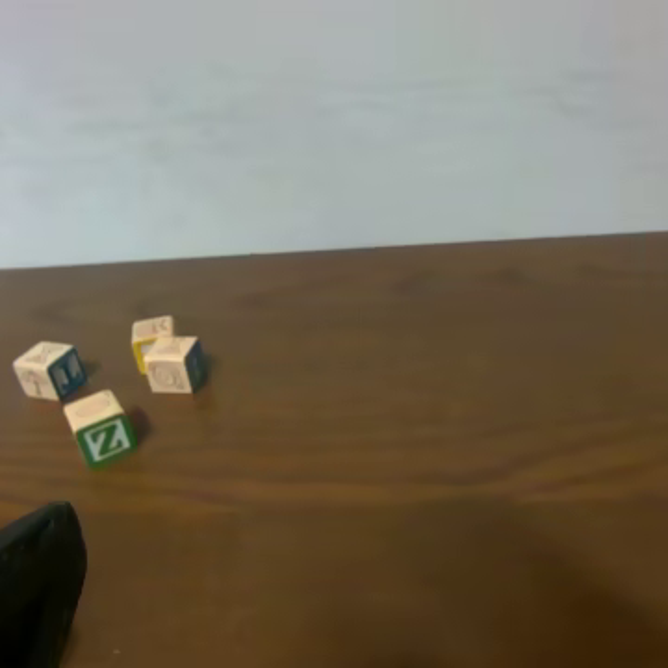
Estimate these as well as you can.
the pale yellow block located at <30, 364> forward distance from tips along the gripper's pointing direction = 28.8 centimeters
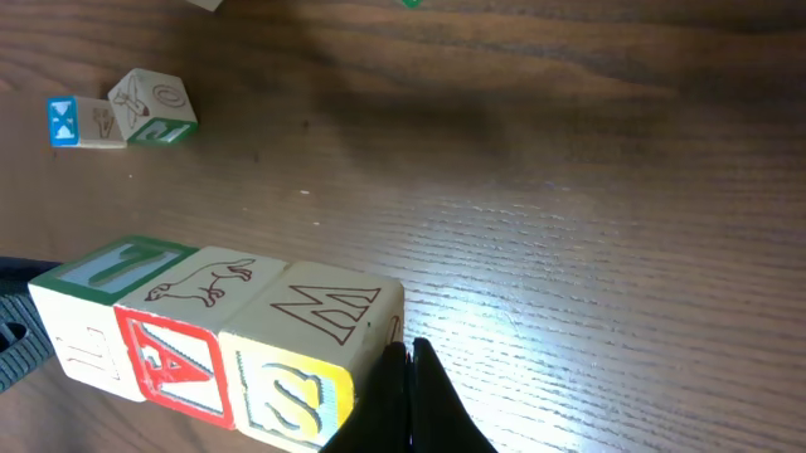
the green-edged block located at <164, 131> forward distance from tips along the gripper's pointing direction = 16.3 centimeters
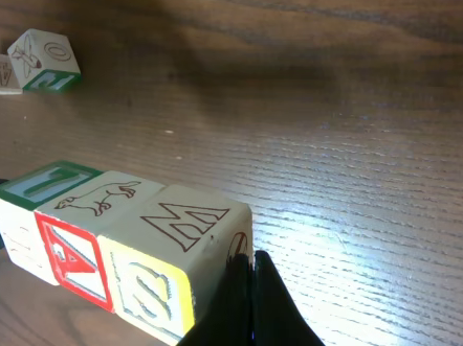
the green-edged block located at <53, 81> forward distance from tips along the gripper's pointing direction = 16.5 centimeters
